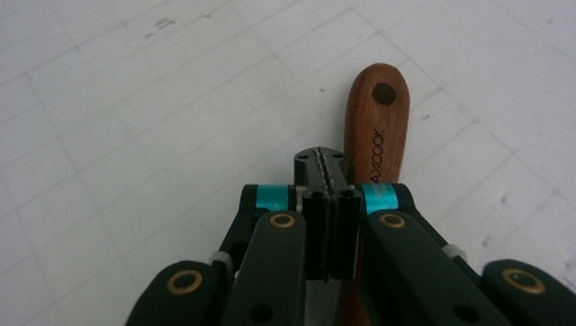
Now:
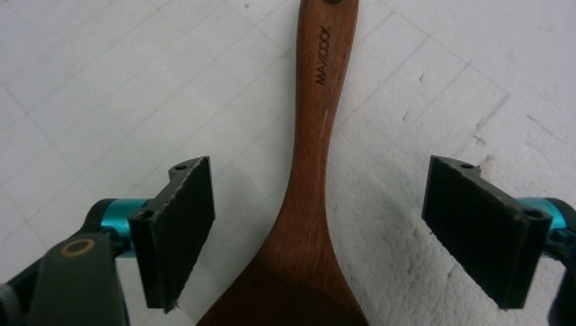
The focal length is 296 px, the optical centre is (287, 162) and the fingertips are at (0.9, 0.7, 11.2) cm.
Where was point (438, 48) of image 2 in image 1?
[523, 168]
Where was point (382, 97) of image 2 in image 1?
[460, 215]
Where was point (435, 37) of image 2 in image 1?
[518, 155]
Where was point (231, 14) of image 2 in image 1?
[306, 96]
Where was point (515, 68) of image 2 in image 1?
out of view
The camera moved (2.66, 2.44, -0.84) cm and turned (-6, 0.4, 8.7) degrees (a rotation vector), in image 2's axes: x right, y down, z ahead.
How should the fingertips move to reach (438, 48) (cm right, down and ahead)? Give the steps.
Match in image 1: (523, 168)
Lens distortion: small
Corrected for the turn = (523, 168) rotated by (6, -0.4, -8.7) degrees = (518, 101)
Shift in x = 518 - 438 = 80 px
Pixels from centre = 518 - 287 = 231 px
Depth = (focal length * move right - pixels from centre * move ahead) / shift = (296 * 2.66 - 231 * (-0.84)) / 80 = (787.36 - (-194.04)) / 80 = 981.4 / 80 = 12.3 cm
Right of the camera = (x - centre x) * depth / focal length = (438 - 287) * 12.3 / 296 = 6.3 cm
Down from the camera = (y - centre y) * depth / focal length = (48 - 162) * 12.3 / 296 = -4.7 cm
Offset = (right, down, depth) - fingertips = (6.3, -4.7, 12.3) - (0.9, 0.7, 11.2) = (5.4, -5.4, 1.1) cm
If I closed now, would that point be between the fingertips? no
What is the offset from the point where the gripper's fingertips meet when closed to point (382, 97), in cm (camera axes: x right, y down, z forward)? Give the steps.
Match in image 1: (460, 215)
Lens distortion: small
Corrected for the turn = (460, 215) rotated by (6, -0.4, -8.7) degrees = (459, 157)
Shift in x = 459 - 382 = 77 px
Pixels from centre = 459 - 287 = 172 px
Depth = (focal length * move right - pixels from centre * move ahead) / shift = (296 * 2.66 - 172 * (-0.84)) / 77 = (787.36 - (-144.48)) / 77 = 931.84 / 77 = 12.1 cm
Right of the camera = (x - centre x) * depth / focal length = (382 - 287) * 12.1 / 296 = 3.9 cm
Down from the camera = (y - centre y) * depth / focal length = (97 - 162) * 12.1 / 296 = -2.7 cm
Offset = (right, down, depth) - fingertips = (3.9, -2.7, 12.1) - (0.9, 0.7, 11.2) = (3.0, -3.4, 0.9) cm
If I closed now, would that point be between the fingertips? no
